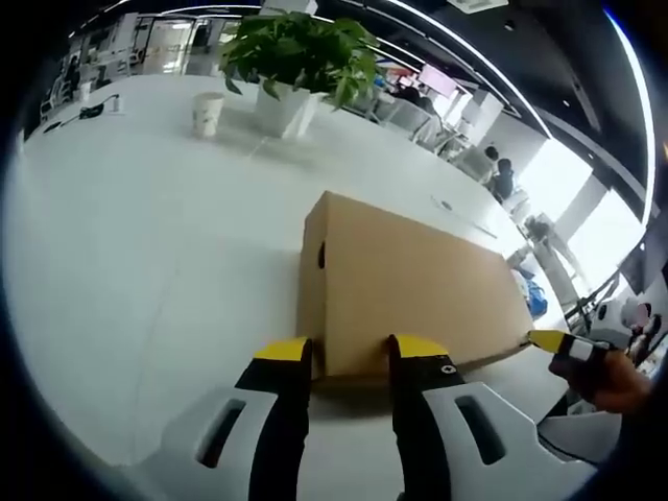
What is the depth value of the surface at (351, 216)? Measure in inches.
Approximately 7 inches.
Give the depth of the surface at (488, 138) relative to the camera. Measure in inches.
Roughly 190 inches from the viewpoint.
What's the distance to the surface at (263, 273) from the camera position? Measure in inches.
Its depth is about 9 inches.
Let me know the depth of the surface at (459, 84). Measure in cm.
467 centimetres.
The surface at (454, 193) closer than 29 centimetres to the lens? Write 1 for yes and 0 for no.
0
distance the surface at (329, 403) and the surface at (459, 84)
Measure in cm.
roughly 753 centimetres
